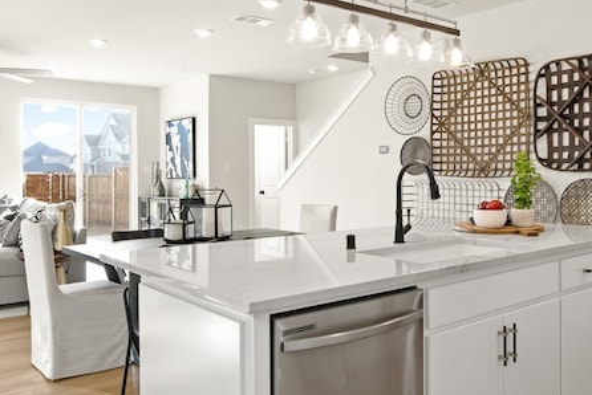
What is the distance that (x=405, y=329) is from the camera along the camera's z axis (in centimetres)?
172

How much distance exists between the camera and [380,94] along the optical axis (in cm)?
557

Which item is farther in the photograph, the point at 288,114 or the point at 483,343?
the point at 288,114

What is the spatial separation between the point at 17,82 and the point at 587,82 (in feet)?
24.3

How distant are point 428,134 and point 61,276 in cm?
338

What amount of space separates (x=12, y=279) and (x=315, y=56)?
3.96m

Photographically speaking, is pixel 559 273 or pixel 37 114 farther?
pixel 37 114

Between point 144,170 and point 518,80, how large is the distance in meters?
6.43

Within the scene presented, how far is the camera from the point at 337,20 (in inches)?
196

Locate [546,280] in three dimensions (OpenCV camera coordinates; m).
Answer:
(1.02, 0.34, 2.22)

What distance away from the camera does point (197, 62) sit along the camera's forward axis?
7063 millimetres

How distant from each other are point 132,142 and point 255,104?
2197mm

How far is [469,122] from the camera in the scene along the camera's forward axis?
478 cm

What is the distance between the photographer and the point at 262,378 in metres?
1.46

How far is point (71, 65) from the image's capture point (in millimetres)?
7303

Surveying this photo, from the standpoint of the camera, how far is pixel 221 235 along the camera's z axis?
12.0 ft

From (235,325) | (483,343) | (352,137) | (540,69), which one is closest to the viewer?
(235,325)

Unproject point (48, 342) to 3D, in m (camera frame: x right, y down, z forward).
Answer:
(-1.41, 0.83, 3.35)

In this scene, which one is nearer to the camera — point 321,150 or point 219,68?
point 321,150

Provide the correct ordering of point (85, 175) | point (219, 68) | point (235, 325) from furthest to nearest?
point (85, 175)
point (219, 68)
point (235, 325)

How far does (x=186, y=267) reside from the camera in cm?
188

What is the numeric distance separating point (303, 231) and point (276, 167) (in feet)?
14.9

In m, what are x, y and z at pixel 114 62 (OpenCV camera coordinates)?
(-2.27, -1.70, 7.14)
